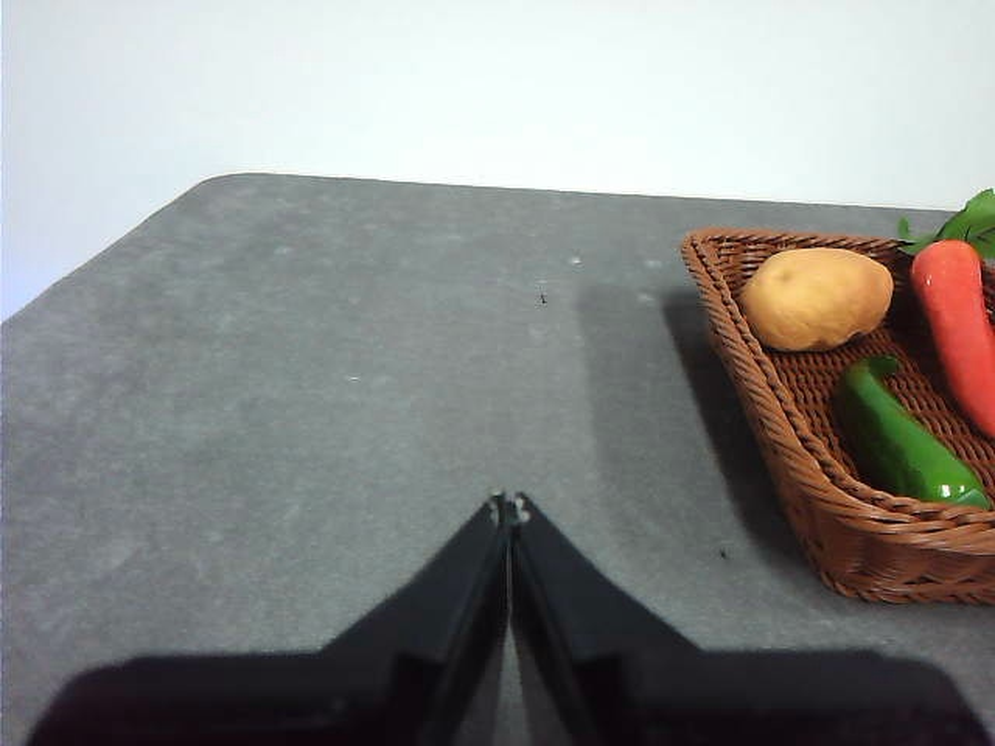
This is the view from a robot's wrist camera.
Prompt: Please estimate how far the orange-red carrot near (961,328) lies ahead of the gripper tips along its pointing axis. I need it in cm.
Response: Around 26.3 cm.

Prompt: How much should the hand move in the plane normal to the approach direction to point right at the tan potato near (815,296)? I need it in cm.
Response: Right by 17.5 cm / down by 2.8 cm.

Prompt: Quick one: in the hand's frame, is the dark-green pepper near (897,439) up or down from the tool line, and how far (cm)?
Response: Down by 6.5 cm.

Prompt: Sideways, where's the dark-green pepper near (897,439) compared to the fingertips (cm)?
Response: Right by 17.2 cm.

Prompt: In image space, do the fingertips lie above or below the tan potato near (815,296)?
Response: Below.

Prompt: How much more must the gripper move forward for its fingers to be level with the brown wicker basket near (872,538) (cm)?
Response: Around 9.1 cm.

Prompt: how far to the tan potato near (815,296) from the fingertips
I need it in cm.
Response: Around 33.3 cm.

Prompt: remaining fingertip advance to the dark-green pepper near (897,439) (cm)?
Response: Around 16.9 cm.

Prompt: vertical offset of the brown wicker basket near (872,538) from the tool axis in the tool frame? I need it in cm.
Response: Down by 6.5 cm.

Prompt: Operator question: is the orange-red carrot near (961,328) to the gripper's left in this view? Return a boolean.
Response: False

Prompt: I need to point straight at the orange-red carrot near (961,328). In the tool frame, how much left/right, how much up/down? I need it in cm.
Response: Right by 25.1 cm / down by 4.3 cm.

